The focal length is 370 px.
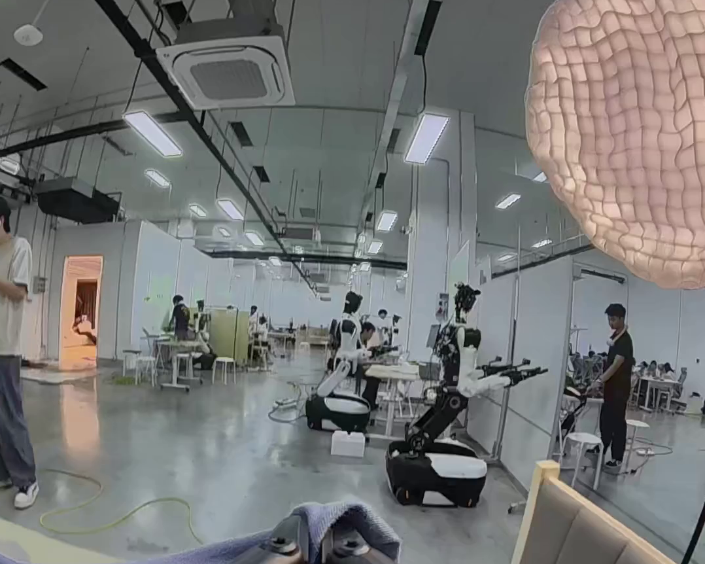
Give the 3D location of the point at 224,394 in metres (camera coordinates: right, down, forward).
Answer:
(-1.833, 1.577, 4.906)

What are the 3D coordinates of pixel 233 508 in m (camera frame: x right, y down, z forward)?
(-0.717, 1.349, 1.862)

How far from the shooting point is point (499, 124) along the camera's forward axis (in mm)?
5938

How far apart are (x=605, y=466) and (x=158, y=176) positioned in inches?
327.73

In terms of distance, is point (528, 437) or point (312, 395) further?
point (312, 395)

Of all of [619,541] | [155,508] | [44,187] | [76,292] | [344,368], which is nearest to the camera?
[619,541]

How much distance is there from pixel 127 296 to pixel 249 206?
3.01 metres

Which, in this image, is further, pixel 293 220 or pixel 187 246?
pixel 293 220

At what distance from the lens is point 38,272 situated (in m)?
5.51

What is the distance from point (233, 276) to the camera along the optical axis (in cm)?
694.4

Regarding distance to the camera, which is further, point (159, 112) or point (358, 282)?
point (358, 282)

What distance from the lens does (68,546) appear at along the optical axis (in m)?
0.65

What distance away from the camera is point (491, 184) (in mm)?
6469

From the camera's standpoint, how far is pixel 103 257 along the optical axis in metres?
6.16

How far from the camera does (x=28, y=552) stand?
1.776ft

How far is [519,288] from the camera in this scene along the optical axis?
3.09 meters

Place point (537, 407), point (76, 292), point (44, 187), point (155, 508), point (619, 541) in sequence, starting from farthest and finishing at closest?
1. point (76, 292)
2. point (44, 187)
3. point (537, 407)
4. point (155, 508)
5. point (619, 541)

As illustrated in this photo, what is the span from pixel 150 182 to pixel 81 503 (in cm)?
665.7

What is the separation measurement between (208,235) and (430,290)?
451.2 cm

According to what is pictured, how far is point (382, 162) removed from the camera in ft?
21.47

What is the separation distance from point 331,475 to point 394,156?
5.48 m

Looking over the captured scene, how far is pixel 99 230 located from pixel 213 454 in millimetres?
5751

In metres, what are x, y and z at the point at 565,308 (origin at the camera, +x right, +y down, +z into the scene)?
(1.423, 0.117, 2.241)
